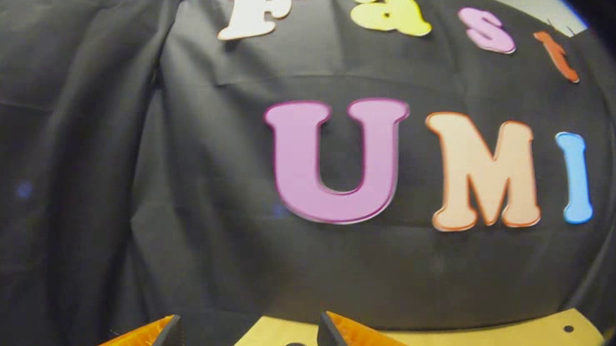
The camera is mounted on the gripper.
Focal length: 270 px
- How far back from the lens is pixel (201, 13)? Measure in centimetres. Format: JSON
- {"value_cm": 71.0}
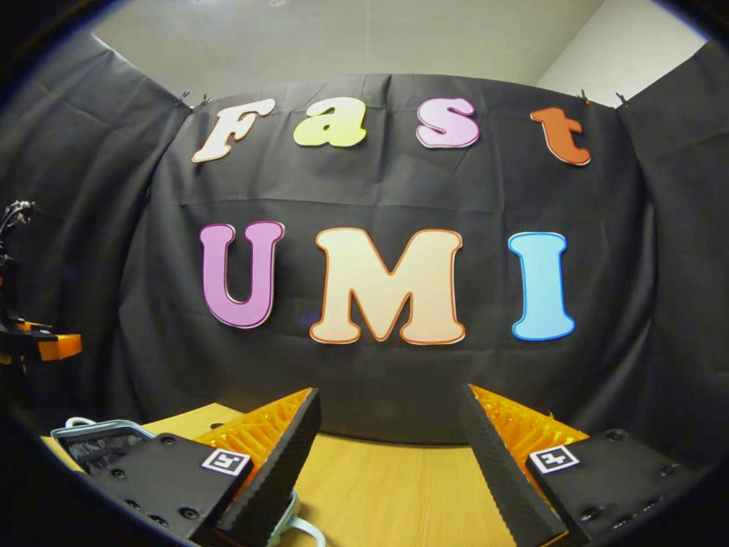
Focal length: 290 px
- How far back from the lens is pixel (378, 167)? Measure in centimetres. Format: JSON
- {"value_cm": 77.8}
